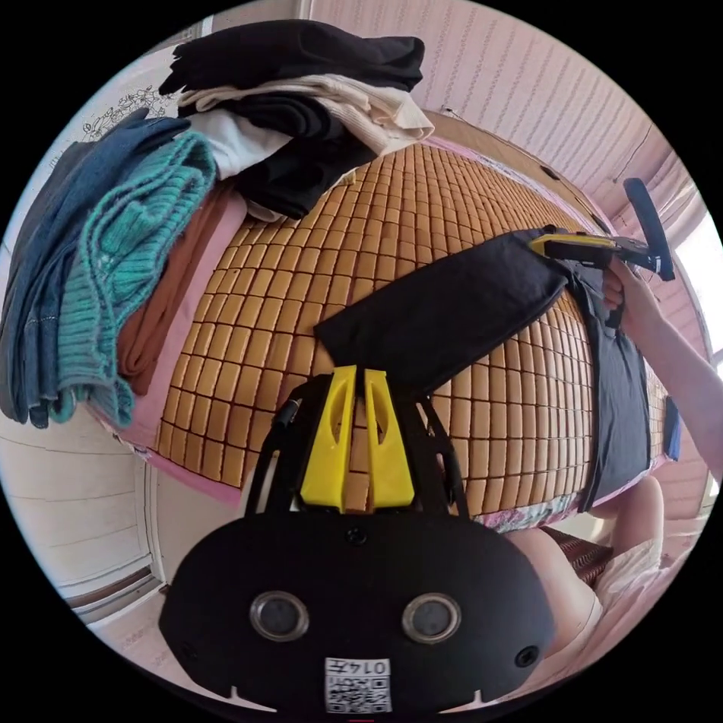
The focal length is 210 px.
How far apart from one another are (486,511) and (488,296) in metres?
0.263

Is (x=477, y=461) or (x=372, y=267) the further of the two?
(x=372, y=267)

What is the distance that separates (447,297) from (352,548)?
10.14 inches

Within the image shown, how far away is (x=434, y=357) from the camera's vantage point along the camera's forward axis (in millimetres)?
218

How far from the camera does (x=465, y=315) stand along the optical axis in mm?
236

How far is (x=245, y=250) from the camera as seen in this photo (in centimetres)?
24.7

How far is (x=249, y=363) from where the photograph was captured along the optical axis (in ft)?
0.668

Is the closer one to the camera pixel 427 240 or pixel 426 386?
pixel 426 386

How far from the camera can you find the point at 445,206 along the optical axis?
314 millimetres

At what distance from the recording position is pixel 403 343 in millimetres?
220

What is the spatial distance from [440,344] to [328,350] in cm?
12.0

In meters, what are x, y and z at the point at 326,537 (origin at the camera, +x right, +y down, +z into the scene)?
(-0.009, 0.045, 0.044)

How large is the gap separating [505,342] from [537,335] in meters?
0.073

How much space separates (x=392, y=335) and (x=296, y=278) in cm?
13.2

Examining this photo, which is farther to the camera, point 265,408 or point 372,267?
point 372,267

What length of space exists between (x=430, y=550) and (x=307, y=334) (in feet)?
0.678

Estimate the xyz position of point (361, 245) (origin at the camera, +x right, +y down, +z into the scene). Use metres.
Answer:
(0.000, -0.153, 0.262)

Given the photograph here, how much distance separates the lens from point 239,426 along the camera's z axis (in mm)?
184

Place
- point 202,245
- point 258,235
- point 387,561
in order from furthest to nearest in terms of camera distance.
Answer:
point 258,235, point 202,245, point 387,561

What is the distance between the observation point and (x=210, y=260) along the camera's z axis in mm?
212

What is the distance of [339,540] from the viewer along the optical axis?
4.3 centimetres

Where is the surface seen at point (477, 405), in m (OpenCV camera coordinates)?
(0.125, 0.047, 0.208)

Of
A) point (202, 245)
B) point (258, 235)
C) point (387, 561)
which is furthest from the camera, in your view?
point (258, 235)
